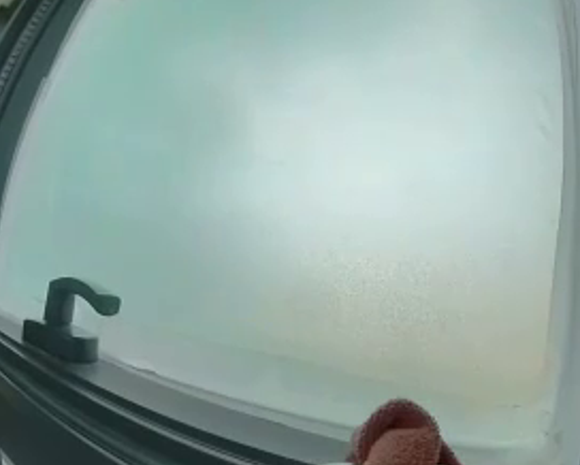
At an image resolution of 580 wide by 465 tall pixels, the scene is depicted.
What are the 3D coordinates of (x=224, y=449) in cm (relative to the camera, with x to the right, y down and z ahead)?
(-3.6, 9.7, 13.3)

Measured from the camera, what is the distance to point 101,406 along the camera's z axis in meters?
0.172

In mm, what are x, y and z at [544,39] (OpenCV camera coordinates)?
(158, -146, 169)

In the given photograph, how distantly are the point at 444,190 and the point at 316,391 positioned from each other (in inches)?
5.52

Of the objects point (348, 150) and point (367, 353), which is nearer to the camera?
point (367, 353)

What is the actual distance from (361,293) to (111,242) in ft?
0.789

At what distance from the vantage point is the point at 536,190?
0.147 metres

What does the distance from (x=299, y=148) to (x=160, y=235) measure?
0.426 feet

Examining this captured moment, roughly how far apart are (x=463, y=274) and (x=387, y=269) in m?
0.044

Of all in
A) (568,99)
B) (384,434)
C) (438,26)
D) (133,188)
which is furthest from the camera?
(133,188)

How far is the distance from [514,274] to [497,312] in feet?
0.076

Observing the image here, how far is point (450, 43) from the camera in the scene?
0.200 metres

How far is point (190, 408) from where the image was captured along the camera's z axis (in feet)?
0.572

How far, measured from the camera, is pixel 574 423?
0.284 ft

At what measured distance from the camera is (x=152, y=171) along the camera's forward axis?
0.977ft

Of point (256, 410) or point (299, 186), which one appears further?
point (299, 186)

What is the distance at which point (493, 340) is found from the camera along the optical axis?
0.137 m

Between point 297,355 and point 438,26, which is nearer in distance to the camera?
point 297,355

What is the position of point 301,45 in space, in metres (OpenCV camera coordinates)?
(0.003, -0.150, 0.259)

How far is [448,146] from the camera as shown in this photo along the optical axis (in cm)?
18.0

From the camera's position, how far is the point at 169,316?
0.800 ft

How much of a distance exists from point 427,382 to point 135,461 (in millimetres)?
154

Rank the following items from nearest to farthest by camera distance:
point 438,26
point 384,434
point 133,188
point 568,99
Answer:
point 384,434, point 568,99, point 438,26, point 133,188
